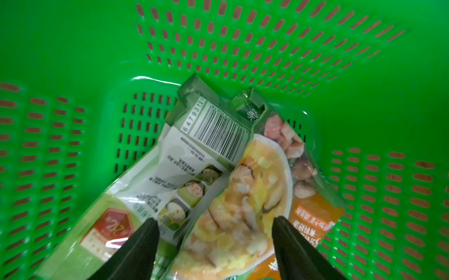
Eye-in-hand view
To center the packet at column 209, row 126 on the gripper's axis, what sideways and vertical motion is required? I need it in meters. left by 0.007 meters, then up by 0.046 meters
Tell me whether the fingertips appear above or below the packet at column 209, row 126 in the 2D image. below
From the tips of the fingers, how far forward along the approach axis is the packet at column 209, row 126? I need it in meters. ~0.037 meters
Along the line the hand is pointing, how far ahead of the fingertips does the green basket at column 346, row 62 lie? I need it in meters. ~0.049 meters
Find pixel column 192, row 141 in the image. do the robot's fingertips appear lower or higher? lower
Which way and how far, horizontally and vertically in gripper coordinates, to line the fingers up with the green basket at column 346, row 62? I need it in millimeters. right by 82 millimeters, then up by 83 millimeters
